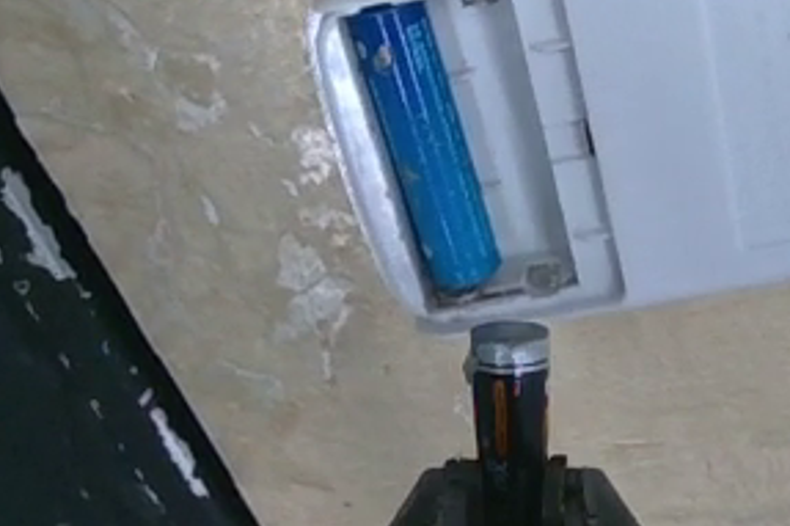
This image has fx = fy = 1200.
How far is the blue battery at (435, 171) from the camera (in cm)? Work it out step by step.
True size ≈ 4.1 cm
Opposite edges: (383, 7), (473, 288)
Apparent size = sqrt((473 - 383)^2 + (288 - 7)^2) = 295 px
Distance = focal length * true size / apparent size = 1200 * 4.1 / 295 = 16.7 cm
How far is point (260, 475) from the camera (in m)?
0.205
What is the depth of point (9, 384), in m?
0.192
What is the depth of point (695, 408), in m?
0.197
